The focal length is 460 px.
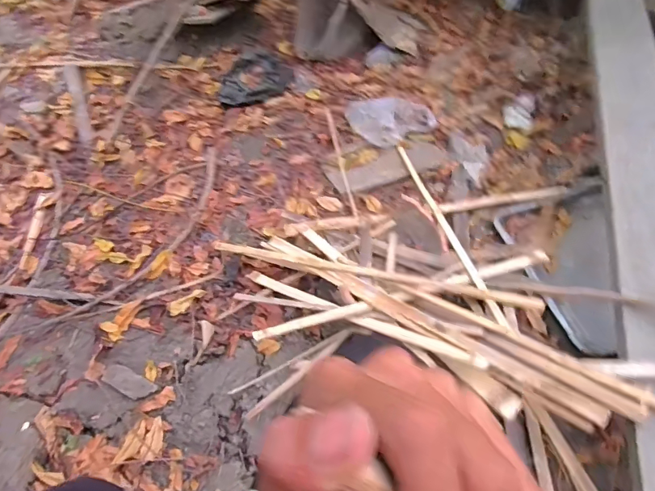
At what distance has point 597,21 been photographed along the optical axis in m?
1.15

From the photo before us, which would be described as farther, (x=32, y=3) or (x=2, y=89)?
(x=32, y=3)

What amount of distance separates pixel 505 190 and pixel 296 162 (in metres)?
0.57

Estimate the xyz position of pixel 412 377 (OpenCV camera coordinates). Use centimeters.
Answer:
(2.9, 4.5, 15.9)

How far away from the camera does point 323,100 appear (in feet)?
5.05

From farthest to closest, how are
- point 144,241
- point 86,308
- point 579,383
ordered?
point 144,241 → point 86,308 → point 579,383

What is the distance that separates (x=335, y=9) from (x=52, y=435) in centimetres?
151.4

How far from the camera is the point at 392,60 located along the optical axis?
1.67 meters

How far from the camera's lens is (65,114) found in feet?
4.66

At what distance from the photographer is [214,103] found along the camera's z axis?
1541mm

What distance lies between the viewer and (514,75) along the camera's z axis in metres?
1.54

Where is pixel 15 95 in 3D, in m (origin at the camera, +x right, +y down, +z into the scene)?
(-1.055, -0.508, 1.456)

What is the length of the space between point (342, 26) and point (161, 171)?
832 millimetres

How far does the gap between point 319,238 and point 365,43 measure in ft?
3.22

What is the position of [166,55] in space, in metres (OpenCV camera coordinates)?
(-0.563, -0.665, 1.550)

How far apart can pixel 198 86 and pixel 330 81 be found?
1.540 ft

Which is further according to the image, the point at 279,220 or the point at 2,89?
the point at 2,89

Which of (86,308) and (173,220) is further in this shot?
(173,220)

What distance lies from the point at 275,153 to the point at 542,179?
738 millimetres

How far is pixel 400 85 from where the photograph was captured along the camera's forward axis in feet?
5.18

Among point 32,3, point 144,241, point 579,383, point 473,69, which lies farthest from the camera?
point 32,3

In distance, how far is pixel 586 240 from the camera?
1118mm

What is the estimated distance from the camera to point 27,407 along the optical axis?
910 mm
